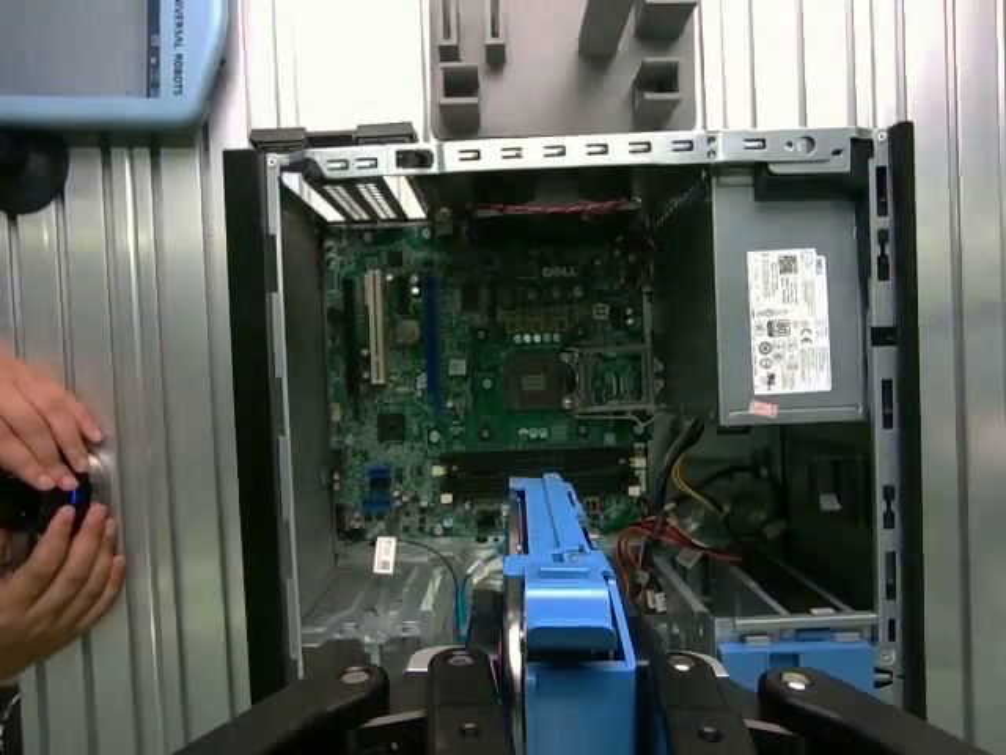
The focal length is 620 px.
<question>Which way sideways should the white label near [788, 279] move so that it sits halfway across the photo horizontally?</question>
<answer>Left</answer>
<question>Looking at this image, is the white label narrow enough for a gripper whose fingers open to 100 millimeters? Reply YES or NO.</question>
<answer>YES</answer>
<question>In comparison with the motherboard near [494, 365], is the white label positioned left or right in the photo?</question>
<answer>Right</answer>
